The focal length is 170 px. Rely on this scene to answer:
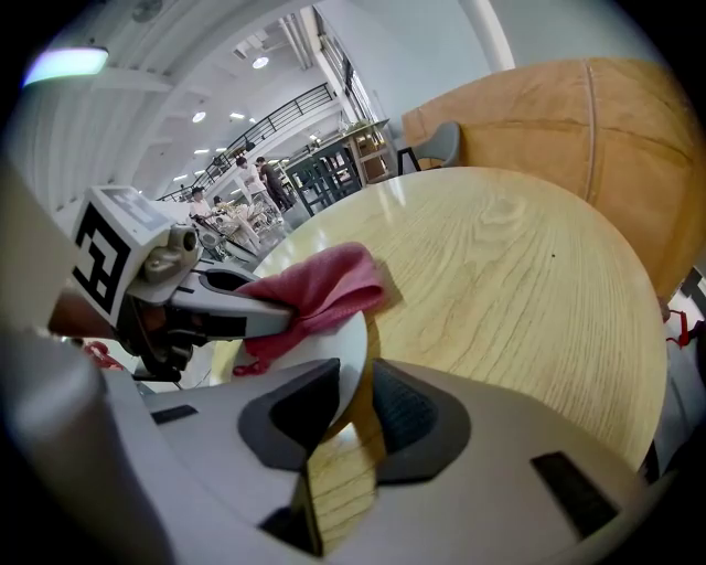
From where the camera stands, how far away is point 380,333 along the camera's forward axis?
5.05 inches

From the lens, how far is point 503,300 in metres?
0.100

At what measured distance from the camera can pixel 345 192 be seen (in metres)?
2.423

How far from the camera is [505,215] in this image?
15.3 cm

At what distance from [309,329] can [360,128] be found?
2.170 meters

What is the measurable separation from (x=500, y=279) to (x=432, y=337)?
0.076m

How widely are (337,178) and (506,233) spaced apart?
9.058 ft

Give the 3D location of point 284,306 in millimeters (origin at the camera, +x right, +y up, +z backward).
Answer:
(-68, -28, -148)

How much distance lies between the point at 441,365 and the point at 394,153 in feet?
7.119

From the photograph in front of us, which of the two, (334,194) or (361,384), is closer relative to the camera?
(361,384)

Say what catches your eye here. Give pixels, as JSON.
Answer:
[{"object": "white plate", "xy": [338, 354]}]

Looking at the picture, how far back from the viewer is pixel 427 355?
0.101m

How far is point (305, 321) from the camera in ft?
0.499

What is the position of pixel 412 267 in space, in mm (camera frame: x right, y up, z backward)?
(57, 9, -164)

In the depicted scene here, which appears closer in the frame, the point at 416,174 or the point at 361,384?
the point at 361,384

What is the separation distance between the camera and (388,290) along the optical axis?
155mm

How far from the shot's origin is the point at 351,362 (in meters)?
0.120

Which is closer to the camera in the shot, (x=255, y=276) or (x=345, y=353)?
(x=345, y=353)
